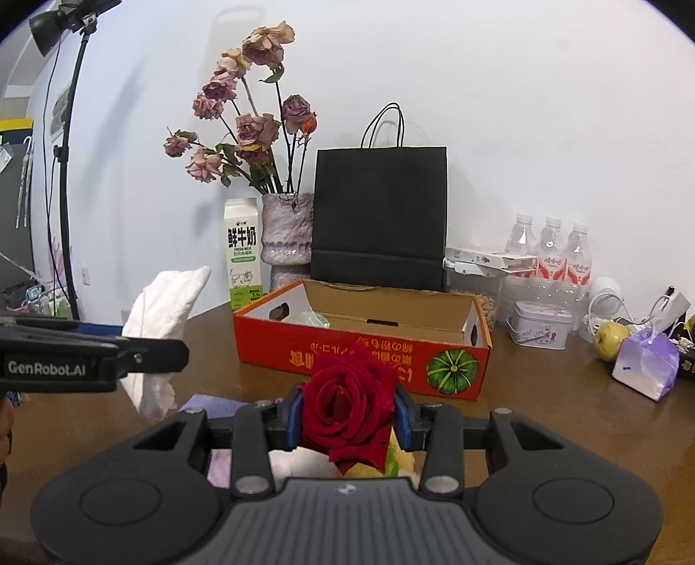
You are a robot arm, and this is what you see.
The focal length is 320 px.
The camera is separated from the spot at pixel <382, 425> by 4.6 in.
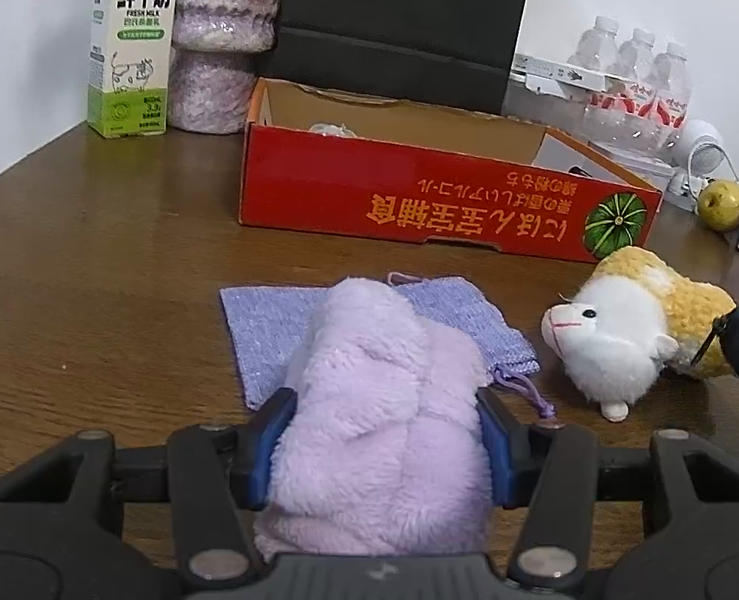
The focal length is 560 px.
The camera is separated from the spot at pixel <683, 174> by 27.4 in.
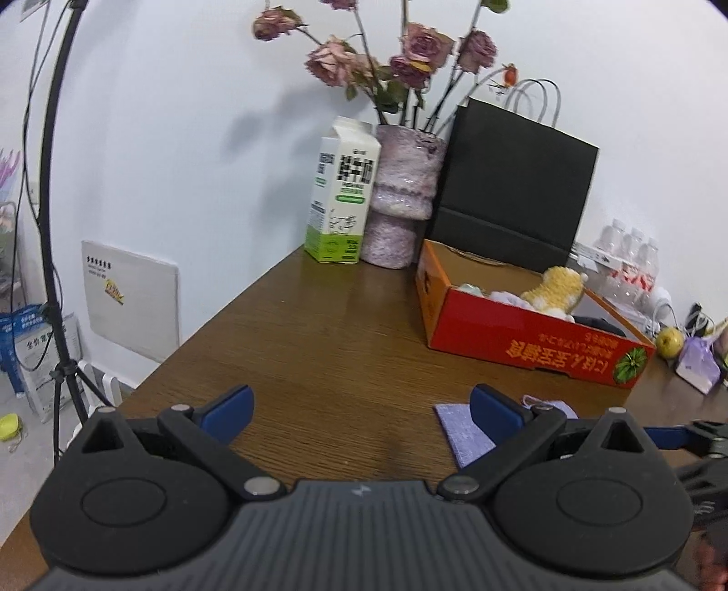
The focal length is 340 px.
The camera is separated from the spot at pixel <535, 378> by 13.2 in.
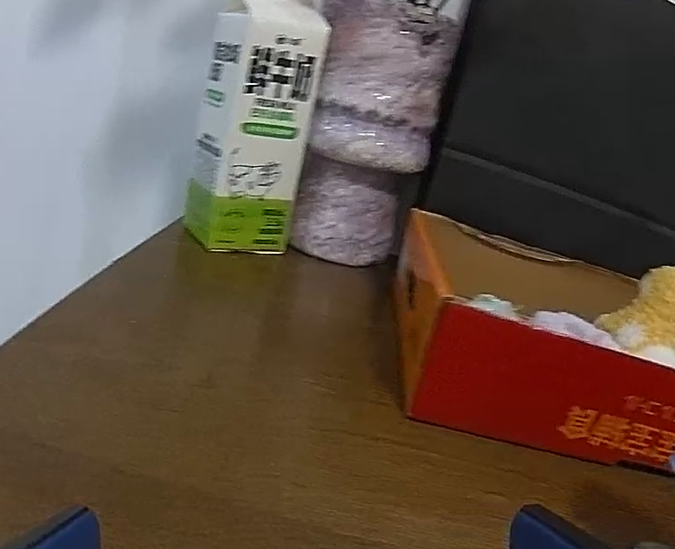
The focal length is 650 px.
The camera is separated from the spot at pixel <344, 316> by 18.1 in.
